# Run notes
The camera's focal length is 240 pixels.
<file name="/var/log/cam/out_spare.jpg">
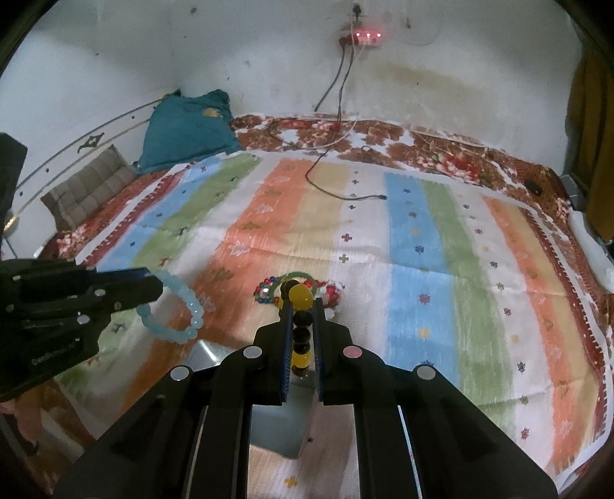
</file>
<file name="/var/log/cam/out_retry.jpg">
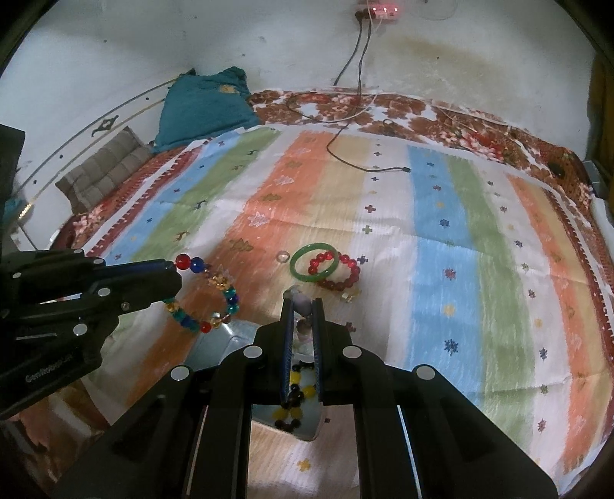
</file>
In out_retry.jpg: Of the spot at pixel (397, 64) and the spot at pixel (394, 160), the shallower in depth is the spot at pixel (394, 160).
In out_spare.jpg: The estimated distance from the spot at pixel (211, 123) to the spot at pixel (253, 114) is 27 cm.
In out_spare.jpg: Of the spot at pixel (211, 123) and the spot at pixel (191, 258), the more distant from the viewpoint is the spot at pixel (211, 123).
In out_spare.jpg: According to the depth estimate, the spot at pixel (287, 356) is 8 cm from the camera.
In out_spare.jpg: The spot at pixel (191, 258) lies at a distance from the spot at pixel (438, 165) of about 81 cm.
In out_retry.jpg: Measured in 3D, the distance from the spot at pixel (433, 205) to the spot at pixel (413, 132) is 39 cm.
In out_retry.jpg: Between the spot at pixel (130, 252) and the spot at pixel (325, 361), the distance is 47 cm.
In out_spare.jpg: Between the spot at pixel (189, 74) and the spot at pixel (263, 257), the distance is 119 cm.
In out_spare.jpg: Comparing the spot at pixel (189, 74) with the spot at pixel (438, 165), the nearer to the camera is the spot at pixel (438, 165).
